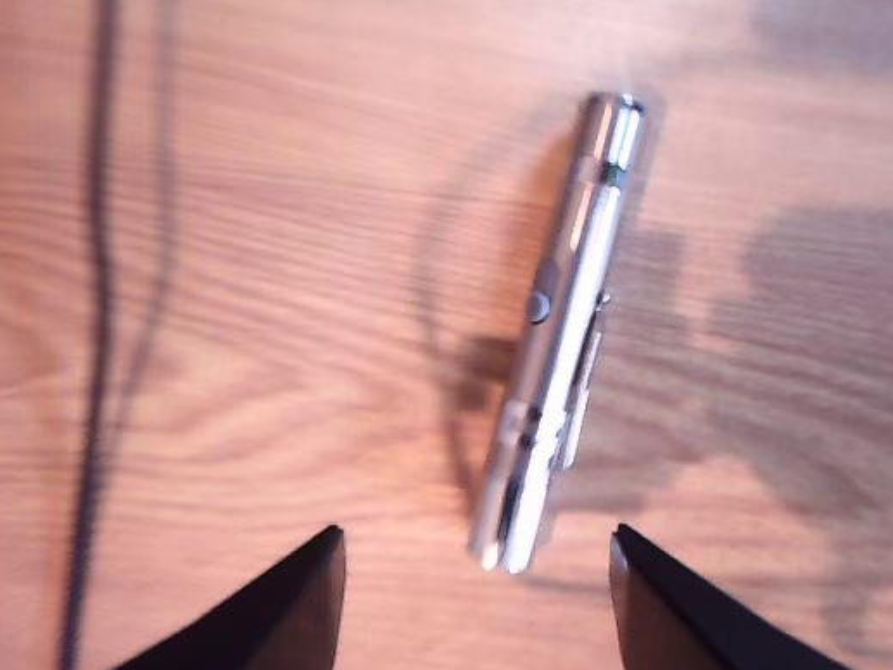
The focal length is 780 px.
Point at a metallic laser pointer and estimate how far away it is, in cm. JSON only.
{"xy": [541, 417], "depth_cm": 18.0}
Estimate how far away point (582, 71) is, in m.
0.187
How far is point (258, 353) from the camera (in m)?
0.210
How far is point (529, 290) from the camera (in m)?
0.194
